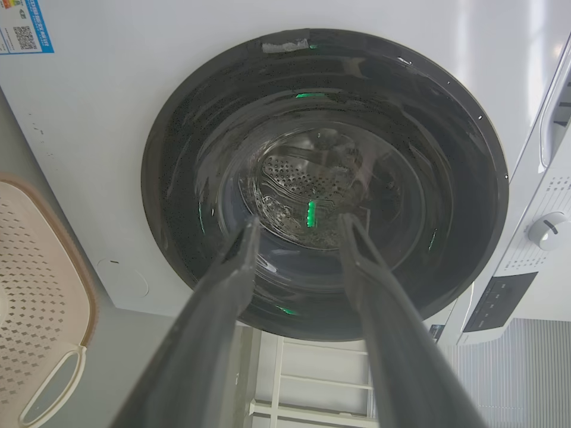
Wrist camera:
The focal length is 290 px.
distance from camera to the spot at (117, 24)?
Estimated at 36.5 cm.
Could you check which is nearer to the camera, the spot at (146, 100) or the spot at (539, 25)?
The spot at (539, 25) is in front.
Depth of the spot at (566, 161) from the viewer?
I'd say 34.7 cm.
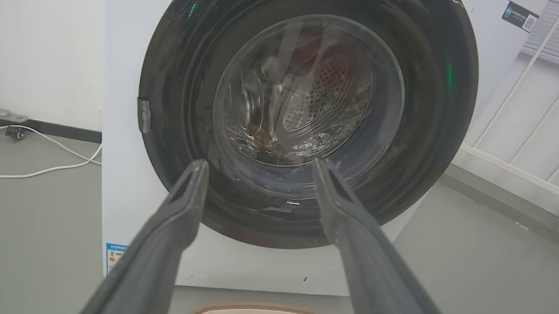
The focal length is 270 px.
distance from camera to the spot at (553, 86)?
Estimated at 136.1 cm.
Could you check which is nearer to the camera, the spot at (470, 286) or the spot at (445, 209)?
The spot at (470, 286) is in front.
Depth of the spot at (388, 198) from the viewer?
I'd say 51.2 cm.
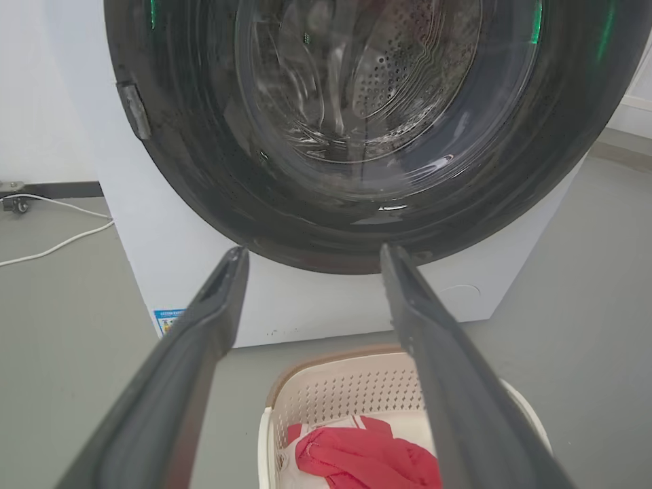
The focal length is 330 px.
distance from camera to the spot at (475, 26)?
Estimated at 36.2 cm.
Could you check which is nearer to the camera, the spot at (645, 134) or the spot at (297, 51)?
The spot at (297, 51) is in front.
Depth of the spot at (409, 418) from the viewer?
I'd say 54.8 cm.
